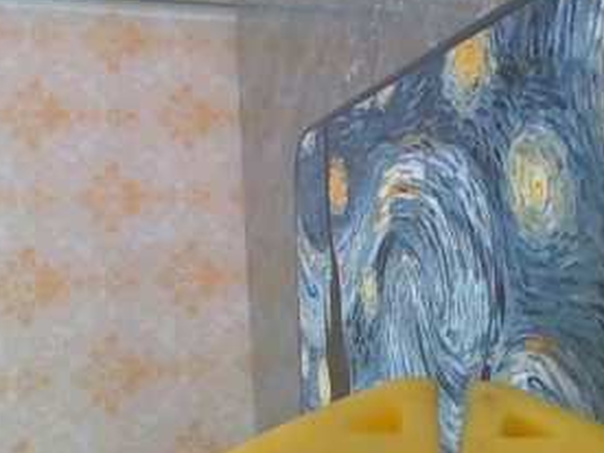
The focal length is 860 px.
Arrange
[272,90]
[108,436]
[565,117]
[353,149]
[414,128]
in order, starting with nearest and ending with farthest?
1. [565,117]
2. [414,128]
3. [353,149]
4. [272,90]
5. [108,436]

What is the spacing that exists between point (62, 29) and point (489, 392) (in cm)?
74.3

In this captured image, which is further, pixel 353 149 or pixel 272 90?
pixel 272 90

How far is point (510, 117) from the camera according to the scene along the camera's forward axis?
0.363 ft

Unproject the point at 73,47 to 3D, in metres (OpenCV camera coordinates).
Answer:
(-0.195, -0.156, 0.770)

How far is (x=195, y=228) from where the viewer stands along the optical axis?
76.2cm

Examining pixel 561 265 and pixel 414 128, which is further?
pixel 414 128

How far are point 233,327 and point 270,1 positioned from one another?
28.5 cm

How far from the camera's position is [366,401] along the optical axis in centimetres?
8.8

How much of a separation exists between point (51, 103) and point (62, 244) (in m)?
0.119

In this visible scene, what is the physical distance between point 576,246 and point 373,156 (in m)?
0.069

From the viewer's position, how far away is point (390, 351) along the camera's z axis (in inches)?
6.22

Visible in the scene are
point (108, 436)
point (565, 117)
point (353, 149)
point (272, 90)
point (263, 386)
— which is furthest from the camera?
point (108, 436)

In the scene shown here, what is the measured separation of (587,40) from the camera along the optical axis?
92 millimetres

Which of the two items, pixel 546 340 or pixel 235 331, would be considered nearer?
pixel 546 340

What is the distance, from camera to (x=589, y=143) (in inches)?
3.68

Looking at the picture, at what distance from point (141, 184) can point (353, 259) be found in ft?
1.980

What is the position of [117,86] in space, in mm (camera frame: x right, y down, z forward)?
(-158, -123, 772)

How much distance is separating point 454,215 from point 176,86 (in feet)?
2.231

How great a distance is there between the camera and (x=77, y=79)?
2.513 feet

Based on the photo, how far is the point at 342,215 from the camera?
0.181m

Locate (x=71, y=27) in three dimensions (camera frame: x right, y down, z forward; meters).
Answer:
(-0.198, -0.174, 0.773)

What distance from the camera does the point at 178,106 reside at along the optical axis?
781mm
